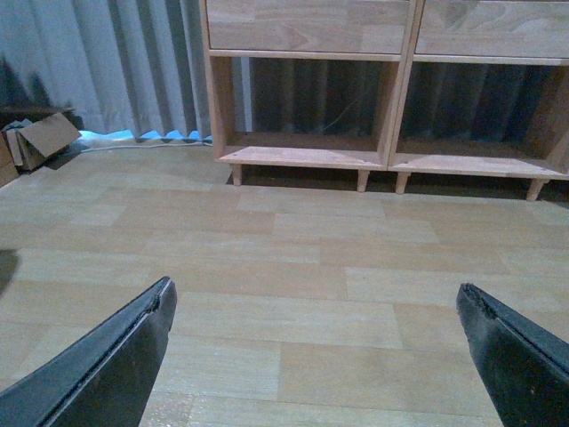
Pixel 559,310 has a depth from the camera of 0.799 m.
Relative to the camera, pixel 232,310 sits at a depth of 0.794 m.
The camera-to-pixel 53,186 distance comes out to 1.288 m.
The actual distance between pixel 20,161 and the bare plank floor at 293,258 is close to 1.134 m.
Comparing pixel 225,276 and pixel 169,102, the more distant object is pixel 169,102.
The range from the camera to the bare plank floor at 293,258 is 0.947 m.
